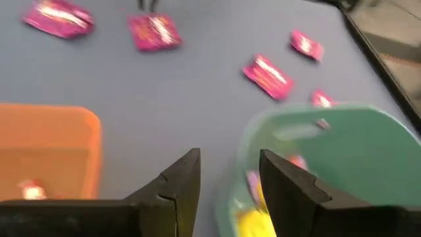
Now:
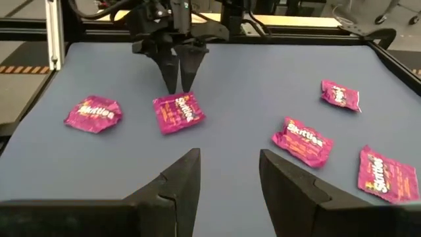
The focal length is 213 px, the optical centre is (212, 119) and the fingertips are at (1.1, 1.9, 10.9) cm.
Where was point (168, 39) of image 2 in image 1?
out of view
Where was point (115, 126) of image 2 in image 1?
[85, 34]
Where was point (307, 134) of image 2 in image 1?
[273, 71]
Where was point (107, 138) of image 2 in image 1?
[77, 45]
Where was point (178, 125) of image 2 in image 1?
[155, 44]
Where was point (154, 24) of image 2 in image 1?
out of view
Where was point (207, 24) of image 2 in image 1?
out of view
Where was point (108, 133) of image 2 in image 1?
[77, 40]
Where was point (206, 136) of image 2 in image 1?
[182, 59]
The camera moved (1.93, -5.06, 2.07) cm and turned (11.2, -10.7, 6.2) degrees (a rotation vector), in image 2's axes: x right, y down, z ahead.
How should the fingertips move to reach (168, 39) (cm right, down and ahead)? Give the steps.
Same point in image 1: out of view, so can't triangulate
Estimated depth ≈ 32.3 cm
Right of the camera = (x − centre x) × depth / focal length = (168 − 212) × 32.3 / 213 = -6.7 cm
Down from the camera = (y − centre y) × depth / focal length = (39 − 119) × 32.3 / 213 = -12.1 cm
Offset = (right, down, depth) − fingertips = (-6.7, -12.1, 32.3) − (1.1, 1.9, 10.9) = (-7.8, -14.0, 21.4) cm
Would the fingertips close on that exact spot? no
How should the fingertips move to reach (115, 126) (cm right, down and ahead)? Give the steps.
Same point in image 1: (85, 34)
Lens distortion: small
Without the rotation = (85, 34) rotated by (-11.2, 10.7, -6.2) degrees = (133, 95)
Disparity in y = 95 − 126 = -31 px
Pixels from centre = 95 − 119 = -24 px
Depth = (focal length × move down − pixels from centre × move ahead) / disparity = (213 × (-5.06) − (-24) × 2.07) / (-31) = (-1077.78 − (-49.68)) / (-31) = -1028.1 / (-31) = 33.2 cm
Right of the camera = (x − centre x) × depth / focal length = (115 − 212) × 33.2 / 213 = -15.1 cm
Down from the camera = (y − centre y) × depth / focal length = (126 − 119) × 33.2 / 213 = 1.1 cm
Offset = (right, down, depth) − fingertips = (-15.1, 1.1, 33.2) − (1.1, 1.9, 10.9) = (-16.2, -0.8, 22.3) cm
Would the fingertips close on that exact spot? no
